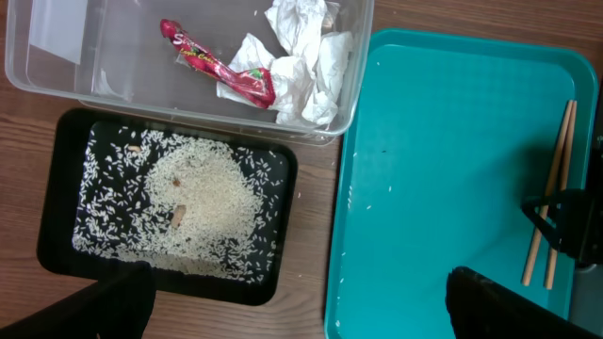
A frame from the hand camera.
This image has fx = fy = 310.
Input: To point directly at the red wrapper at 221,70, which way does the arm need to shift in the wrist camera view, upward or downward?
Output: The gripper, to aim squarely at the red wrapper at 221,70, must move in the image up.
Input: To point directly at the napkins at 301,65, which way does the arm need to shift in the wrist camera view, upward or downward?
Output: The gripper, to aim squarely at the napkins at 301,65, must move in the image up.
Input: What left-right shift would put the TCP in line with the rice at 197,203?
Output: I need to move sideways to line up with the rice at 197,203, and the move is 12.9 cm to the left.
Input: How far across, left or right, is the red wrapper at 221,70 from the jaws?
Output: Laterally, the red wrapper at 221,70 lies away from the gripper tips by 8.8 cm to the left.
Input: Is the separation between the teal tray at 443,169 and the tool tip below 10 cm?
Output: Nope.
Input: How far away from the fingertips is the black tray at 282,234?
Output: Distance from the fingertips to the black tray at 282,234: 28.7 cm.
